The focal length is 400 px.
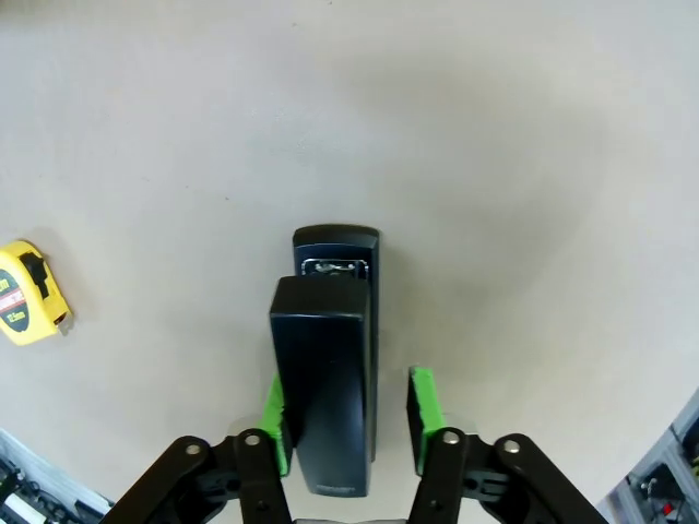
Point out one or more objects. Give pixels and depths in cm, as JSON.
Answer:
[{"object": "black stapler", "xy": [323, 328], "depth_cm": 10.8}]

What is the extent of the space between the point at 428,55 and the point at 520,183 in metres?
0.058

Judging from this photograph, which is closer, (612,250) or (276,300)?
(276,300)

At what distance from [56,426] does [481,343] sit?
305 millimetres

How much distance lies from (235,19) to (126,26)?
53 millimetres

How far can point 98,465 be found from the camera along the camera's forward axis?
0.240 m

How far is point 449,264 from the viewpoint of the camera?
0.152 m

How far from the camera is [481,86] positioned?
0.126 m

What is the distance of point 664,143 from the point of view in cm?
12.2

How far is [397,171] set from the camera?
0.141 m

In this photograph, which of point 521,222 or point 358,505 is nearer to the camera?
point 521,222

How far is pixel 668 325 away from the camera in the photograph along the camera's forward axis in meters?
0.151

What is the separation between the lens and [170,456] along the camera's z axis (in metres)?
0.092

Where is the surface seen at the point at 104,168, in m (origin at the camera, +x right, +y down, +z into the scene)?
(-0.110, -0.046, 0.151)

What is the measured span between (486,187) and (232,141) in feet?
0.319

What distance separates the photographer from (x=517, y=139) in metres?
0.131

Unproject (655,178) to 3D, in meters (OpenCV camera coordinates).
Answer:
(0.128, -0.039, 0.128)
